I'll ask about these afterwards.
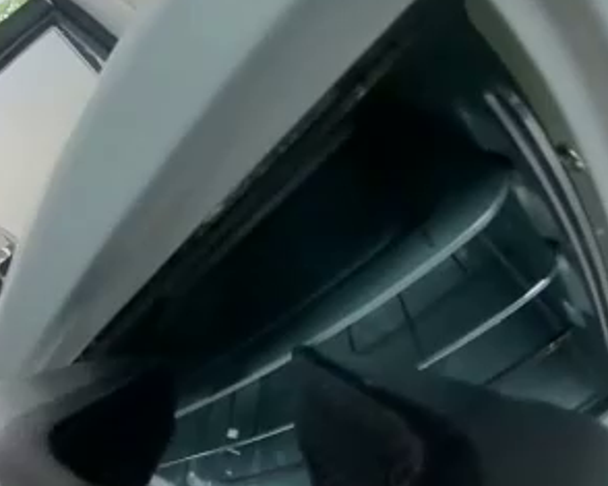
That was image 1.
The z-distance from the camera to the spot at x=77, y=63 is 89.7 centimeters.
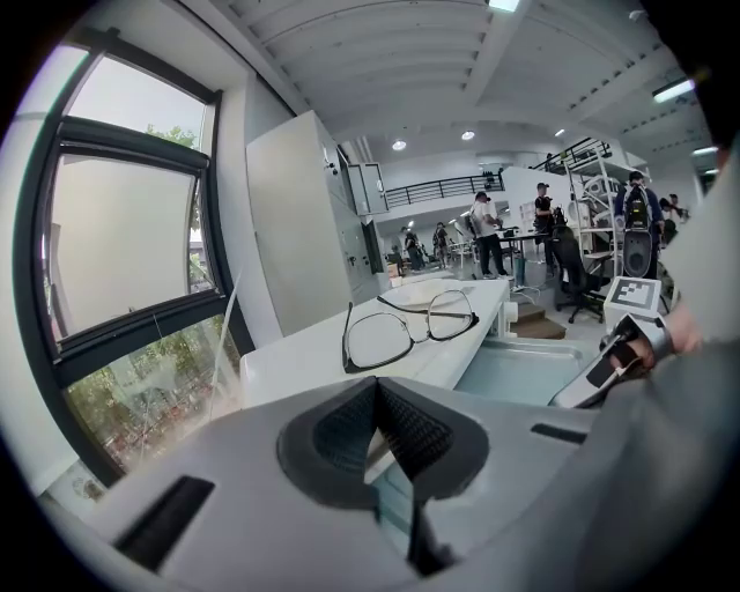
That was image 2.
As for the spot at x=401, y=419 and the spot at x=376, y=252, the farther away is the spot at x=376, y=252.
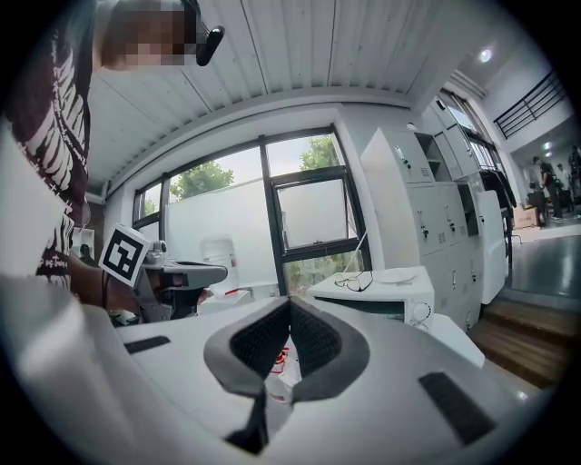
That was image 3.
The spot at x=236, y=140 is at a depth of 149.6 centimeters.
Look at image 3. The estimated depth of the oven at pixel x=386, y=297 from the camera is 30.6 centimeters.
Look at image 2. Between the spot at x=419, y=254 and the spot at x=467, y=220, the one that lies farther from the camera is the spot at x=419, y=254.
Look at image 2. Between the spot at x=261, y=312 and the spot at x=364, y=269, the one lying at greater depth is the spot at x=364, y=269.
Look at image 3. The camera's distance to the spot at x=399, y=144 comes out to 68.5 centimeters.
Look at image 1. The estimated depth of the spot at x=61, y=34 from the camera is 80.4 centimeters.
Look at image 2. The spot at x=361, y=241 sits 112.2 centimeters from the camera.
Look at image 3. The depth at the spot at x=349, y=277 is 53.5 centimeters.
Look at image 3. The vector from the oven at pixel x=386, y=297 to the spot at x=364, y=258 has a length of 113.4 centimeters.
